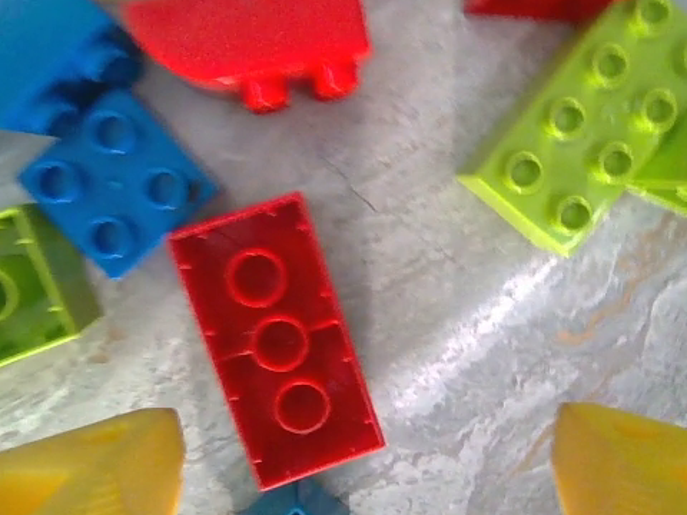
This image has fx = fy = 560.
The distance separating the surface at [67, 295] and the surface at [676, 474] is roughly 12.0 cm.
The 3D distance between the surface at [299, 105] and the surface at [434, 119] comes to 3.6 cm.
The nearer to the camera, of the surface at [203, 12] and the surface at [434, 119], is the surface at [203, 12].
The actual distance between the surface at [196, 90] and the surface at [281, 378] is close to 7.5 cm.
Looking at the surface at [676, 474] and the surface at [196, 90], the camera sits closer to the surface at [676, 474].
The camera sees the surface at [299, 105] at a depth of 14.4 cm.
